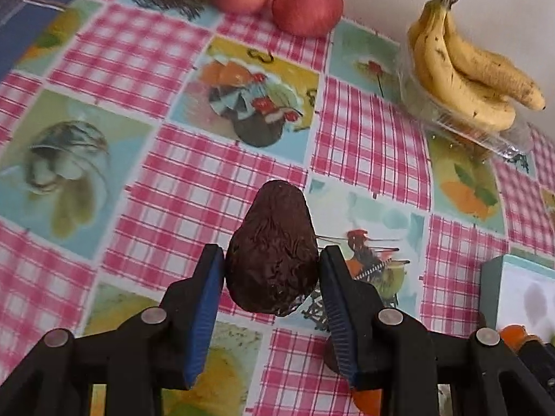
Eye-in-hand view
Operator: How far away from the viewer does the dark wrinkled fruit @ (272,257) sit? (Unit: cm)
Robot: 11.1 cm
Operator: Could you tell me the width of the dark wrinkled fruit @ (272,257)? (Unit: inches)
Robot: 1.3 in
